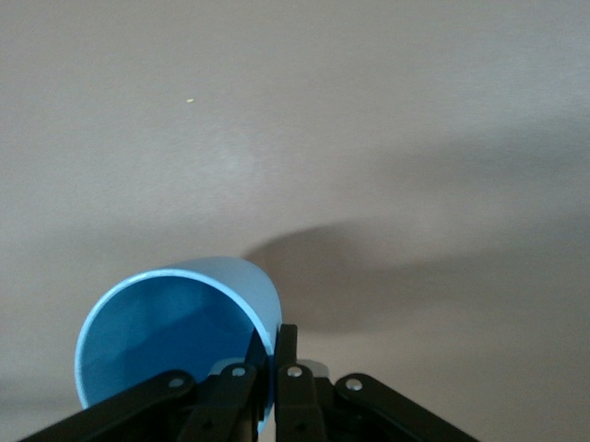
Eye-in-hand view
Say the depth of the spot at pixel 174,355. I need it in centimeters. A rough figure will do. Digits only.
19
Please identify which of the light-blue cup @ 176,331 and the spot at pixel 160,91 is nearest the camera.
light-blue cup @ 176,331
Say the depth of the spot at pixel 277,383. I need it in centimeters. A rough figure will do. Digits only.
12
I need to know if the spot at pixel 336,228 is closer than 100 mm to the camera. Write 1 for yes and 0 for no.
0
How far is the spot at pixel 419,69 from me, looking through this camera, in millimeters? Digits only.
218
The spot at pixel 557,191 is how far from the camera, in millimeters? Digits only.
216
